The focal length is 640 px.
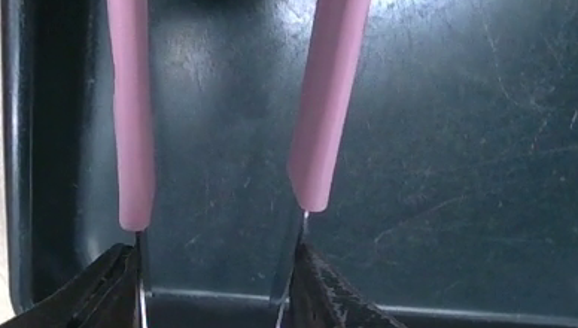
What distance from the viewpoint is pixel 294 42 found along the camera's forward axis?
0.161m

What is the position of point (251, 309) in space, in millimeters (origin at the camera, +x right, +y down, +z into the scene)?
(-13, 49, 219)

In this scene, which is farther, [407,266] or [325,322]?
[407,266]

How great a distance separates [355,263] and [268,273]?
0.029 metres

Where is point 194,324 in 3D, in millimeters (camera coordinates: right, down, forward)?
(-32, 53, 212)

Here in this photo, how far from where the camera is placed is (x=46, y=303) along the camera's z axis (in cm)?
10.1

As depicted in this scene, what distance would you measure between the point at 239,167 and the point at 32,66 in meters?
0.069

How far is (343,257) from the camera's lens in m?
0.212

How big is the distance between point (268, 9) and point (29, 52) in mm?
57

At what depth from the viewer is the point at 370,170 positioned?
19.0 centimetres

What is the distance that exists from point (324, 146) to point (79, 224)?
0.100 metres

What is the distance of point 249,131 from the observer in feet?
0.580

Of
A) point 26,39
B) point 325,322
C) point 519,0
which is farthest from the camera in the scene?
point 519,0

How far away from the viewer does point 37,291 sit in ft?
0.578

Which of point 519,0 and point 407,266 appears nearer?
point 519,0

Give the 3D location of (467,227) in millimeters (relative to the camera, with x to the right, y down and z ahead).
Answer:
(57, 20, 210)

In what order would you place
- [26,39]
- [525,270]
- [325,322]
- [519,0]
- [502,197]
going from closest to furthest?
[325,322] → [26,39] → [519,0] → [502,197] → [525,270]

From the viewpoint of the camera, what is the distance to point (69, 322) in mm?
92

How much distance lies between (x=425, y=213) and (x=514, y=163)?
0.031 meters

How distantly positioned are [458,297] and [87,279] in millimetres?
154

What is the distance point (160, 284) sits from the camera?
0.689 feet

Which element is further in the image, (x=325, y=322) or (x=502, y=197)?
(x=502, y=197)

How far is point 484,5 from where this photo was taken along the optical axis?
0.161 metres
